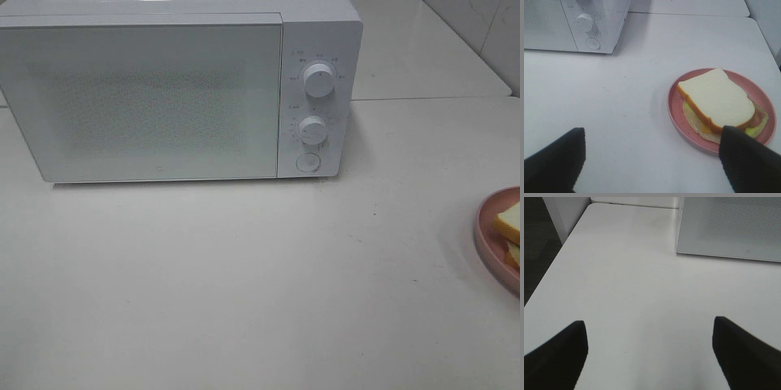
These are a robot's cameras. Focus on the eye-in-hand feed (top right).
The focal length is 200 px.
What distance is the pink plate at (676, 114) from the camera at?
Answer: 16.0 in.
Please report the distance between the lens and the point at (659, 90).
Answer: 18.2 in.
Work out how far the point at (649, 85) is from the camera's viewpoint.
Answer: 18.6 in.
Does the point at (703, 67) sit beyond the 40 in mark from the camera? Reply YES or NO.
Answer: NO.
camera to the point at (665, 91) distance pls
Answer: 18.1 in.
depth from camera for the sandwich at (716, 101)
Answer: 14.4 in.
